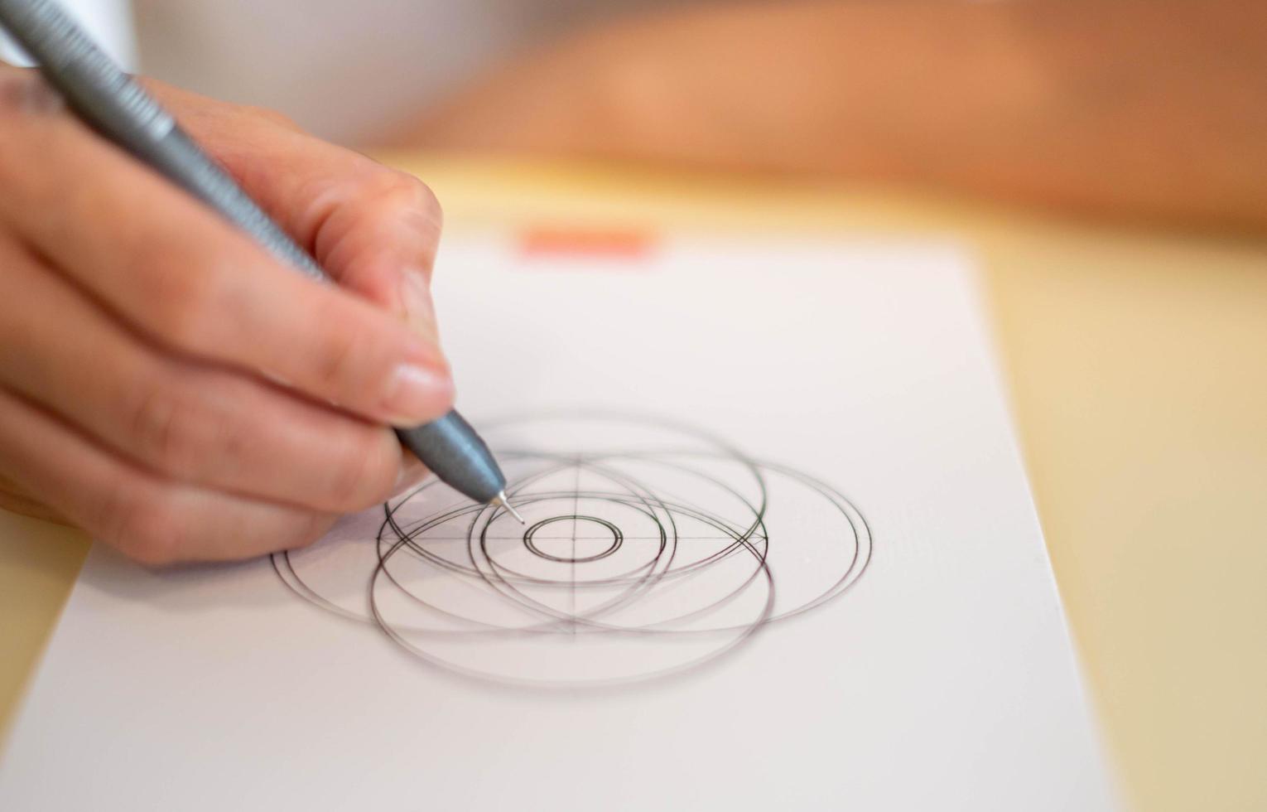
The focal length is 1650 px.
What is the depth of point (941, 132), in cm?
35.5
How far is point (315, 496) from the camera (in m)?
0.226
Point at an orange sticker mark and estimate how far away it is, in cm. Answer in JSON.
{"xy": [585, 244], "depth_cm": 32.6}
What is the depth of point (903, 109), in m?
0.362
